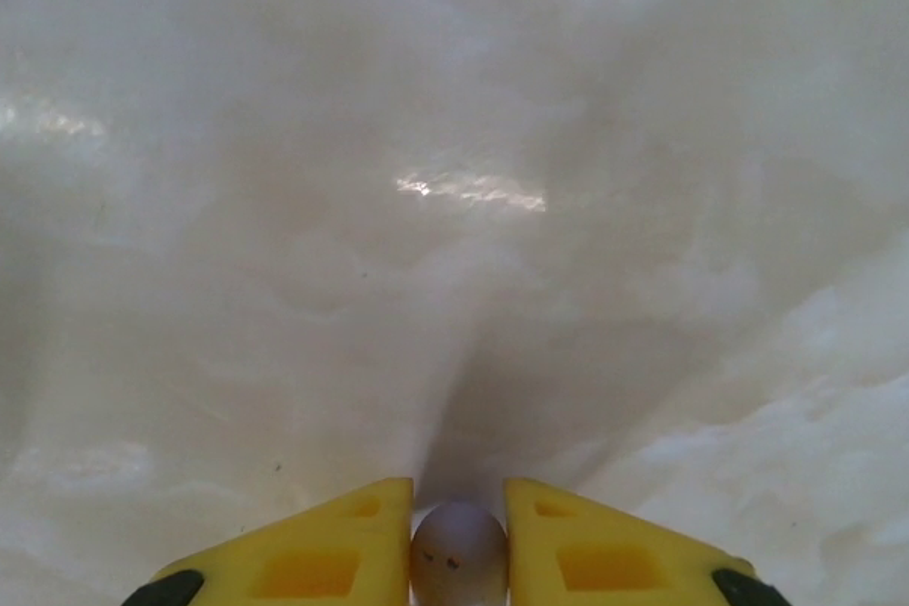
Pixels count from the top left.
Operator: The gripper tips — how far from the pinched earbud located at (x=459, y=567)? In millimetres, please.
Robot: approx. 11 mm
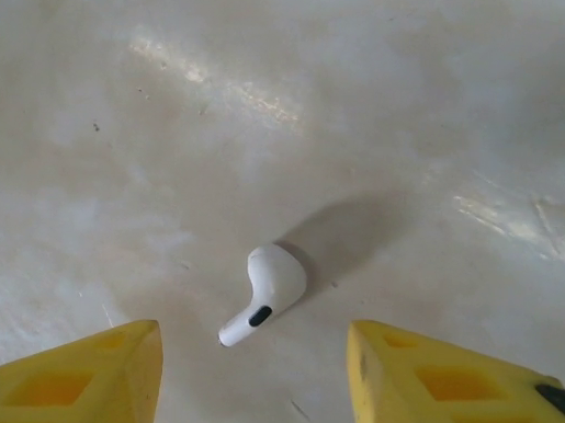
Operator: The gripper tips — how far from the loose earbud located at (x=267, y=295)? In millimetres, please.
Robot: approx. 25 mm
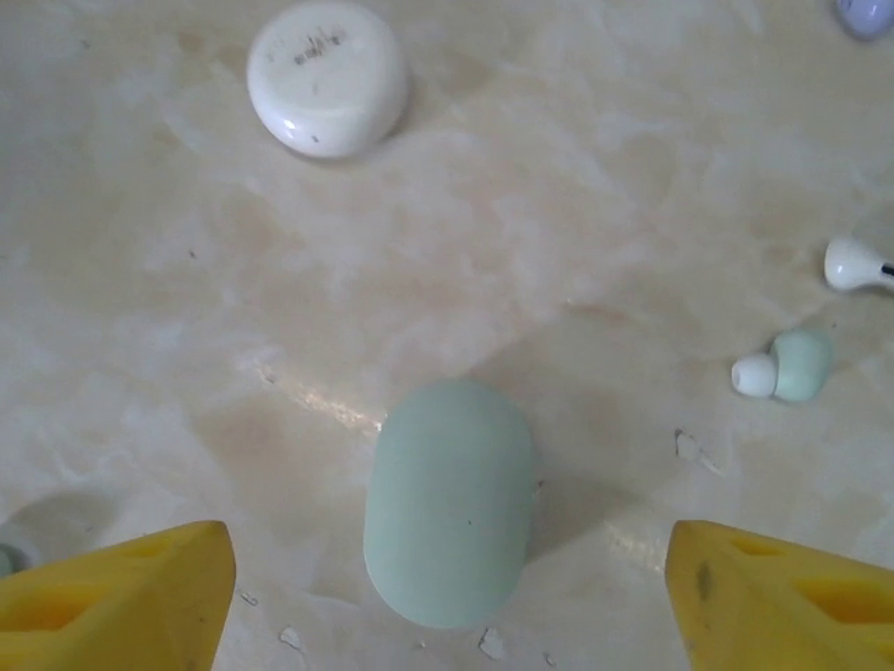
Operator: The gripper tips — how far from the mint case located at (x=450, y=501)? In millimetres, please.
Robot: approx. 64 mm
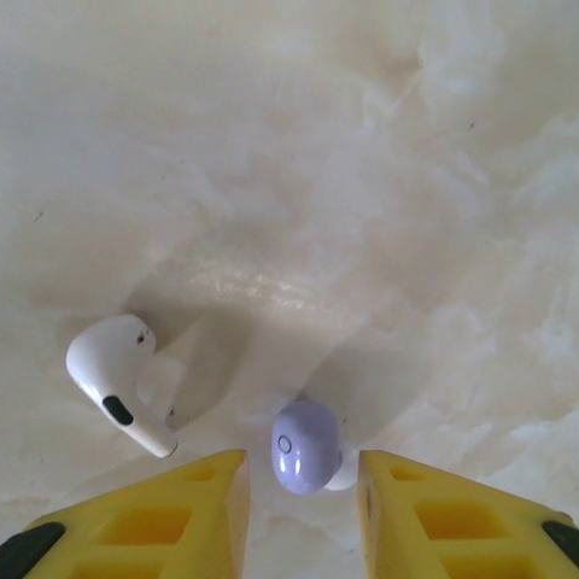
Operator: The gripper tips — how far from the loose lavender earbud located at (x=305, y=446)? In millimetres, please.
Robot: approx. 12 mm
